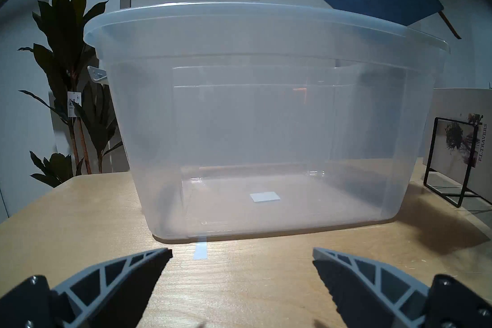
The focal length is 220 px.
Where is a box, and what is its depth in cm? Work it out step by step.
Pixel: (272, 117)
Endpoints: (264, 3), (280, 234)
Size in the image = √((280 − 264)² + (234 − 3)²) = 232 px
Physical size ≈ 23.3 cm
Depth = focal length × physical size / size in the image = 220 × 23.3 / 232 = 22.1 cm
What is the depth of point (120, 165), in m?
1.279
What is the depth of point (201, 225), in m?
0.250
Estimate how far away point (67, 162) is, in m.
1.019
